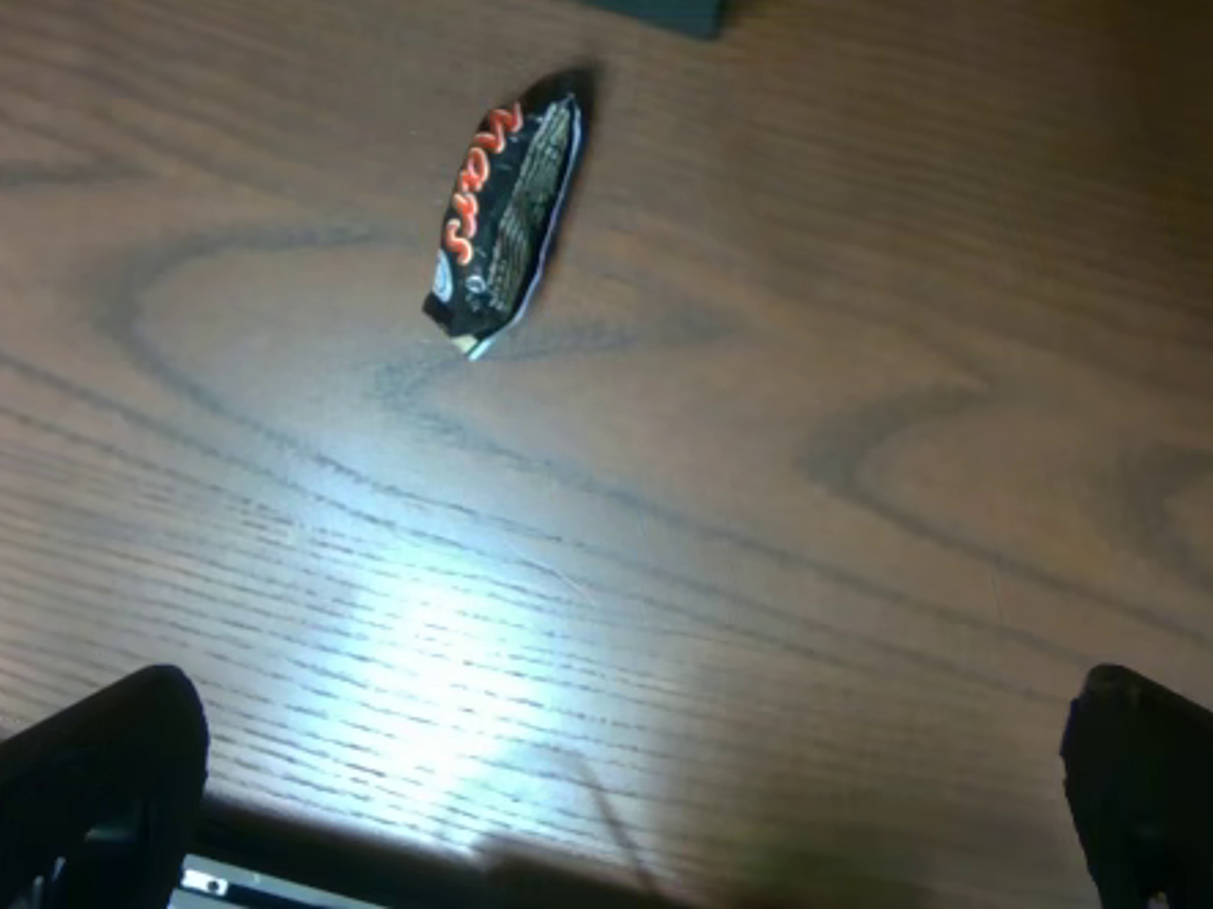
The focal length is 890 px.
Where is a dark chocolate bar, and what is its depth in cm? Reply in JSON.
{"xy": [513, 182], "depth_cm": 24.8}
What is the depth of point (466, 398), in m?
0.282
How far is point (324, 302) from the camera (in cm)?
28.0
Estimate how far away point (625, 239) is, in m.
0.274
